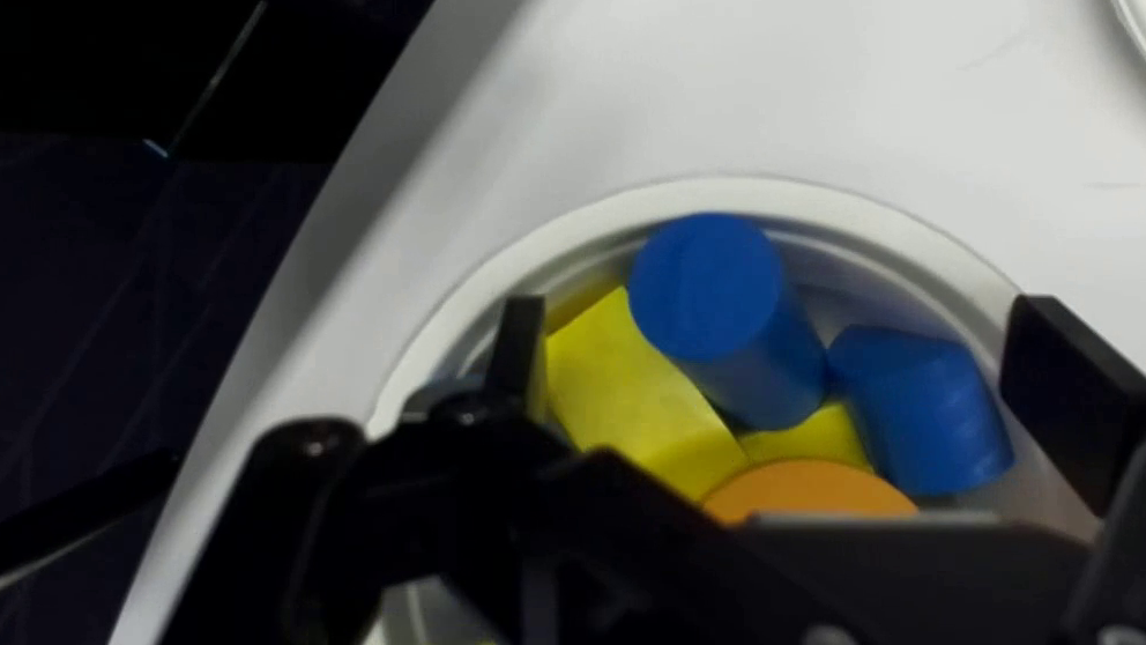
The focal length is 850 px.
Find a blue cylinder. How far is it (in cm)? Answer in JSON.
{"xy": [714, 302], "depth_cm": 15.7}
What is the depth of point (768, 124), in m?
0.222
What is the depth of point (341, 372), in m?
0.236
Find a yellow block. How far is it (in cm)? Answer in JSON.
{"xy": [627, 403], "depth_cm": 18.7}
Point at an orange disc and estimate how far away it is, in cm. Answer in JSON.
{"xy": [821, 487], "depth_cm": 18.3}
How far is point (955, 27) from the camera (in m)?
0.216
